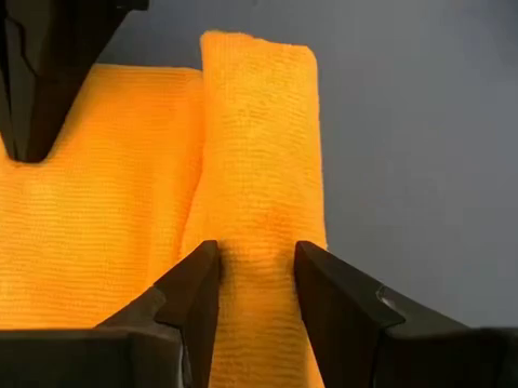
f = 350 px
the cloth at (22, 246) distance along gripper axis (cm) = 1.3
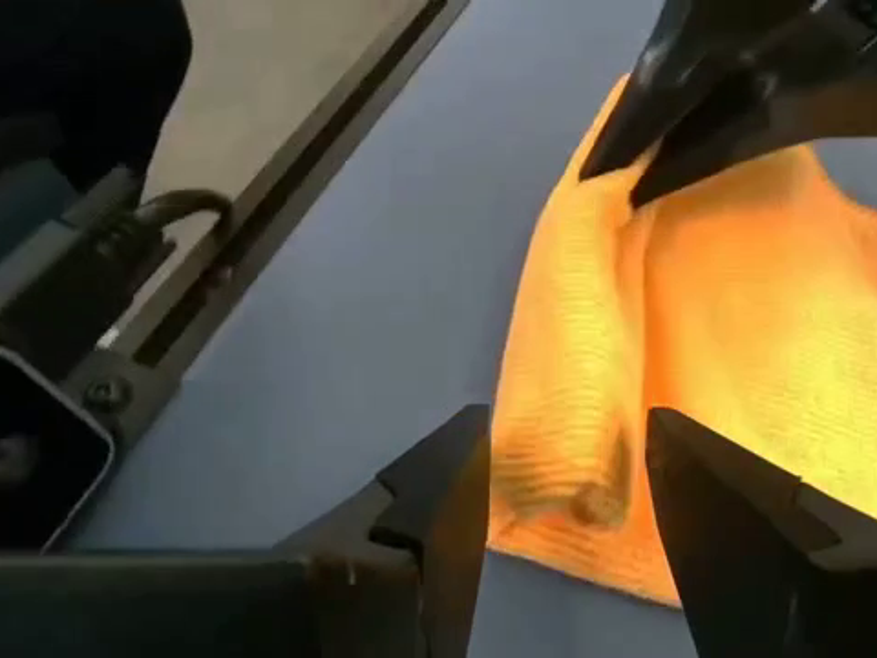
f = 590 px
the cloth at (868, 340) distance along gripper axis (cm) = 5.9
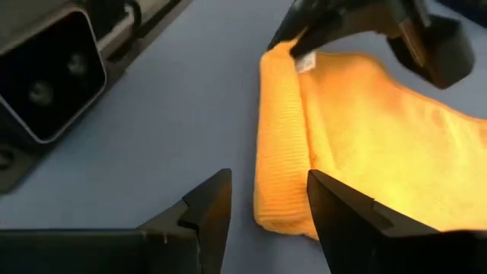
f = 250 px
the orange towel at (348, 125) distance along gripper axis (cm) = 8.0
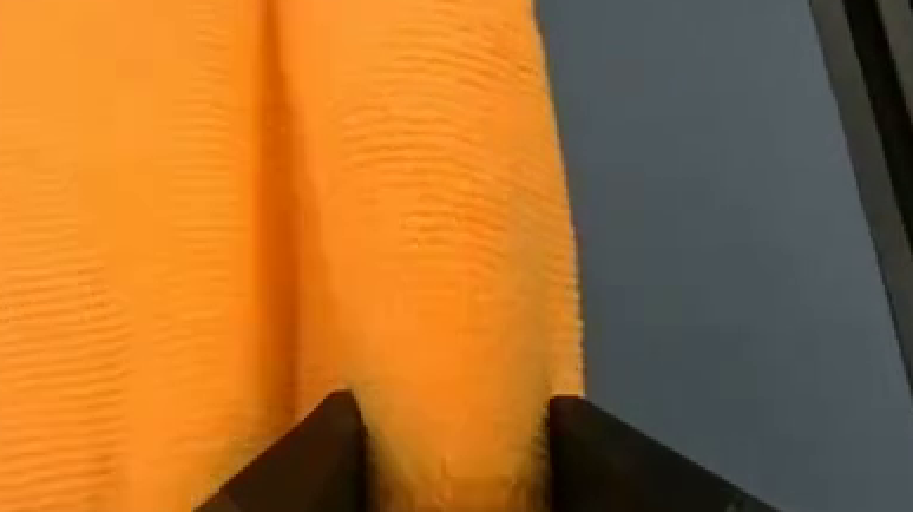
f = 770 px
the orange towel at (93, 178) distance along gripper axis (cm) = 2.2
